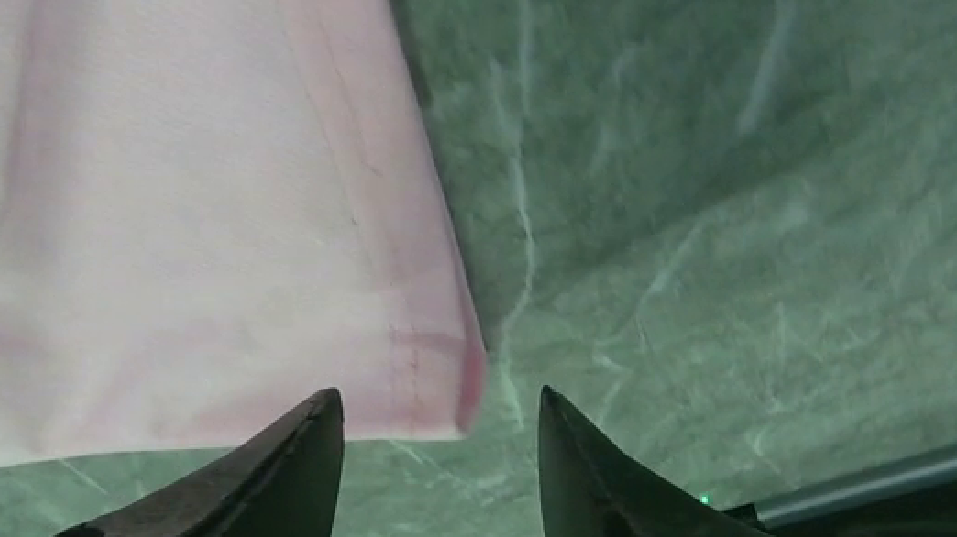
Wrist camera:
the pink cloth at (153,204) left/right from fingers = 2.4in left
the pink cloth at (153,204) z-depth = 5.9in
